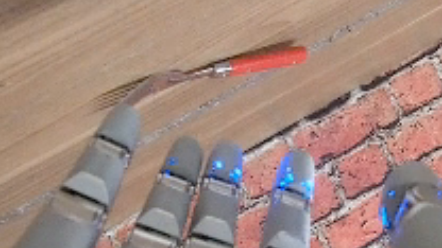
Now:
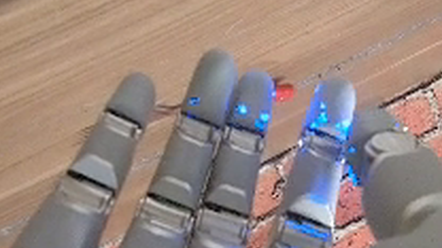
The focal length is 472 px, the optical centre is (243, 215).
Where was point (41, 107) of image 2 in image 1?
[60, 69]
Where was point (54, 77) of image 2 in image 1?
[73, 36]
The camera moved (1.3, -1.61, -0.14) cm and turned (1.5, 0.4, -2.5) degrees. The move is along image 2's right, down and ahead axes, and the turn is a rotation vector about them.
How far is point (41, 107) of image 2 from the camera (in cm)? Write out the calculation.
Match in image 1: (60, 69)
Lens distortion: small, but non-square pixels can throw off triangulation
Depth by eye: about 26.6 cm
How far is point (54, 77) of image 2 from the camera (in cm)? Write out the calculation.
Match in image 1: (73, 36)
Lens distortion: small, but non-square pixels can throw off triangulation
Depth by eye: about 24.7 cm
